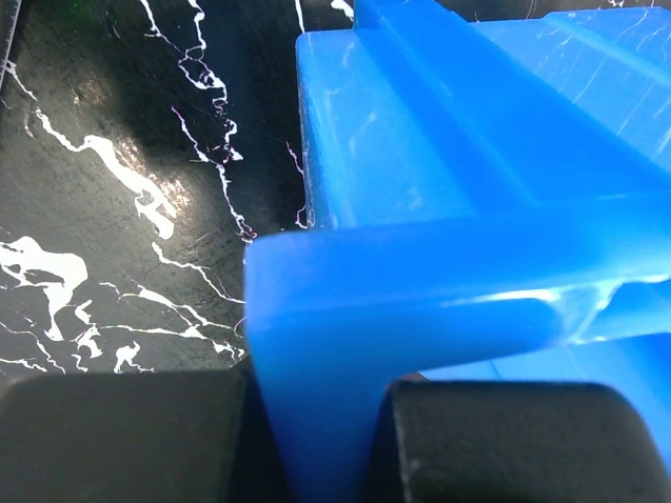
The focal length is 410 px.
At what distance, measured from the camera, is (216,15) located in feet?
0.485

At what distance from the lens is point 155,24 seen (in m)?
0.143

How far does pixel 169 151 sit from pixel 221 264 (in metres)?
0.062

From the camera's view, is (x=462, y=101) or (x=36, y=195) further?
(x=36, y=195)

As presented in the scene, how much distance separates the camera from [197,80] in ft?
0.515

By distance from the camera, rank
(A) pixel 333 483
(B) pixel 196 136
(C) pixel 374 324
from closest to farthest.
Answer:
(C) pixel 374 324
(A) pixel 333 483
(B) pixel 196 136

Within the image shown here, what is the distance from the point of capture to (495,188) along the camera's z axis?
0.067 metres

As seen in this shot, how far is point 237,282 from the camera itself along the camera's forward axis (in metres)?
0.214

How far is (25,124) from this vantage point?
14.5 cm

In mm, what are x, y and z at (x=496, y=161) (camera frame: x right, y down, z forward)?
(27, -15, 69)

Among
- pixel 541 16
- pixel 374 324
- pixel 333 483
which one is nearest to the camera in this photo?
pixel 374 324

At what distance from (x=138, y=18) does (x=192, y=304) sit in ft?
0.422

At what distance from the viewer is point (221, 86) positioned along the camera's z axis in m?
0.161

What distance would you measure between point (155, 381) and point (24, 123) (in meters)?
0.148

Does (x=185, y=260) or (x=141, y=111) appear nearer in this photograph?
(x=141, y=111)

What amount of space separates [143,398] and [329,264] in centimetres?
2.5

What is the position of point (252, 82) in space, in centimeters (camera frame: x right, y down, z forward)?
(-3.3, -6.8, 16.5)

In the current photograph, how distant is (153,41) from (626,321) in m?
0.162

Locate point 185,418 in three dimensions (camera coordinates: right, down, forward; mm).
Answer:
(-15, 16, 40)

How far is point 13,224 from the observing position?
16.0 cm

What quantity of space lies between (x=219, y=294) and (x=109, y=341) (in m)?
0.059

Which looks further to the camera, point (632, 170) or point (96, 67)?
point (96, 67)

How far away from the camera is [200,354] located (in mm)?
231
